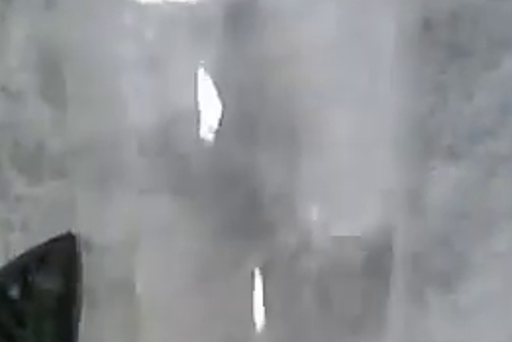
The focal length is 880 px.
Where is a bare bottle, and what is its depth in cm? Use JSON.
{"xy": [232, 48], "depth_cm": 11.8}
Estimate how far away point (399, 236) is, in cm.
13.9
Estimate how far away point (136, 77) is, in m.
0.119
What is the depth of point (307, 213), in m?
0.127
